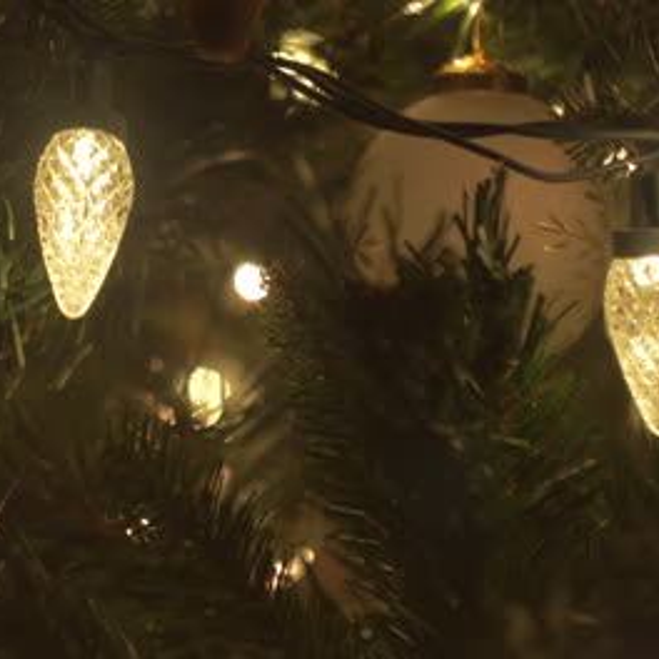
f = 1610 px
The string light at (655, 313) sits 30.1 centimetres from the camera.
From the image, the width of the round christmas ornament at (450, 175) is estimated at 5.4 centimetres.
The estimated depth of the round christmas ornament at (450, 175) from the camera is 32.9 centimetres.
